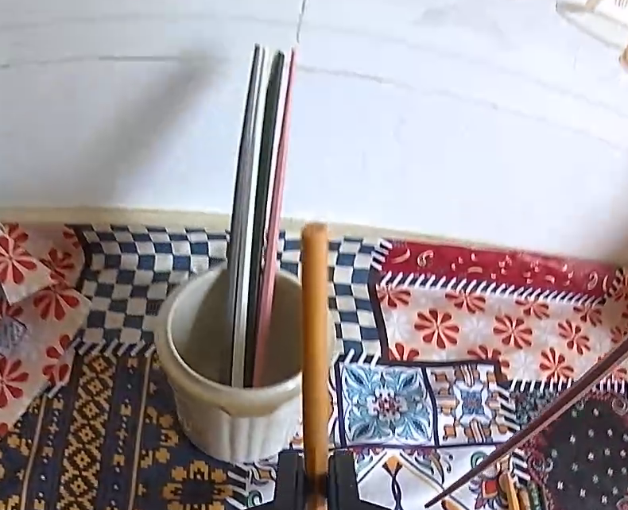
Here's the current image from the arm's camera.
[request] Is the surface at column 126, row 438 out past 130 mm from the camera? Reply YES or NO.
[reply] YES
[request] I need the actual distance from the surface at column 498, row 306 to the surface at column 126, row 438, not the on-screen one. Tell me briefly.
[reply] Close to 330 mm.
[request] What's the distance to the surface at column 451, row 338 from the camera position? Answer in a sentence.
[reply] Its depth is about 384 mm.
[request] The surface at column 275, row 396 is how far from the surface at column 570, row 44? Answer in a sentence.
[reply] I'd say 291 mm.
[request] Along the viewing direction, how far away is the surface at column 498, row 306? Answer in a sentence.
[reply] The camera is 422 mm from the surface at column 498, row 306.
